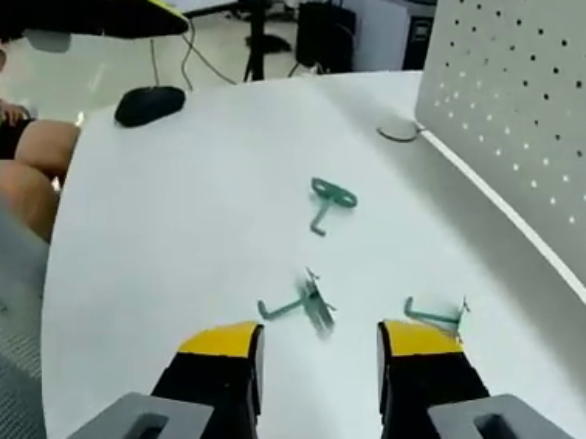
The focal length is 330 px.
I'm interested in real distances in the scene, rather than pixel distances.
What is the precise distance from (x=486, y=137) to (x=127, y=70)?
303.9cm

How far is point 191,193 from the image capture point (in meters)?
0.290

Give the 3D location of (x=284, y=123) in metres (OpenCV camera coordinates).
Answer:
(-0.011, -0.116, 0.385)

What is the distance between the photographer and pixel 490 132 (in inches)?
10.84

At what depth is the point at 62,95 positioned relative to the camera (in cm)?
213.8

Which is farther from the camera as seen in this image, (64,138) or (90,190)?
(64,138)

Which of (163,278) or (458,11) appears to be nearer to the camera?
(163,278)

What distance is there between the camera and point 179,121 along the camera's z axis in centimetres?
37.9

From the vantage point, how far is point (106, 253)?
235 millimetres

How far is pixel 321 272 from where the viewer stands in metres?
0.237

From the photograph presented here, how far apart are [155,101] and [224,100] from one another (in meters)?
0.097

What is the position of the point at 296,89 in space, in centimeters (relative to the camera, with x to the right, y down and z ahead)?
(0.4, -19.2, 45.9)

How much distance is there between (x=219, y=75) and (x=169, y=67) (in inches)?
21.32

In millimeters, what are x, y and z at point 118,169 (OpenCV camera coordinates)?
(-185, -46, 309)

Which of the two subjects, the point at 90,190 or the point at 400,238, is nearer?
the point at 400,238

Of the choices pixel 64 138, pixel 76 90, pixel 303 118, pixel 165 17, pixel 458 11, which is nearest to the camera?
pixel 165 17

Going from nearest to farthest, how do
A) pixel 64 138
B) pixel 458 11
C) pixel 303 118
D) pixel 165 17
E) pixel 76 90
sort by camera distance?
pixel 165 17 → pixel 458 11 → pixel 303 118 → pixel 64 138 → pixel 76 90

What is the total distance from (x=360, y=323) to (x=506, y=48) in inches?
10.56

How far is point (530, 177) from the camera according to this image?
0.242 m

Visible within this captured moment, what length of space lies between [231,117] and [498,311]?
35.7 cm

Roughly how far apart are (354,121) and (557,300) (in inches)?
12.27

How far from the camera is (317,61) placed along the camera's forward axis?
7.944 feet

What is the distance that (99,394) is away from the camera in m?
0.157
